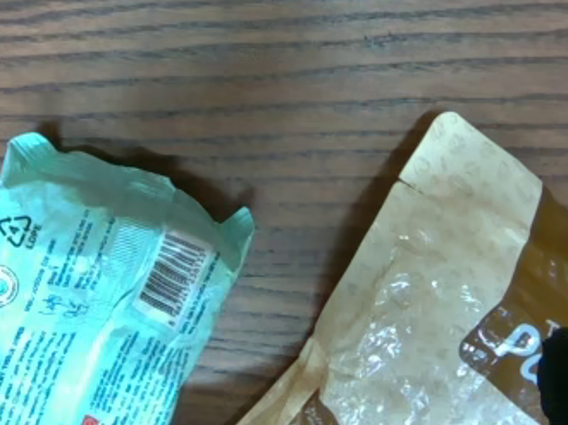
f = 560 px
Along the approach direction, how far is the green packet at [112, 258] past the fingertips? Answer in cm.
Looks like 6.6 centimeters.
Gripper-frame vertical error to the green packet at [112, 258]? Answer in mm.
The TCP, moving up or down in the tool frame to center on the green packet at [112, 258], needs to go 27 millimeters down.
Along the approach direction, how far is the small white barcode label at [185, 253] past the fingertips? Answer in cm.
Looks like 6.8 centimeters.
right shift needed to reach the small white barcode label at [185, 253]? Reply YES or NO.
NO
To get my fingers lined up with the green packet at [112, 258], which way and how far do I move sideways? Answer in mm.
48 millimeters to the left or so.
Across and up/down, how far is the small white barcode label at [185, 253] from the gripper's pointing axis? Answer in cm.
Shift 2.7 centimeters to the left and 2.7 centimeters down.
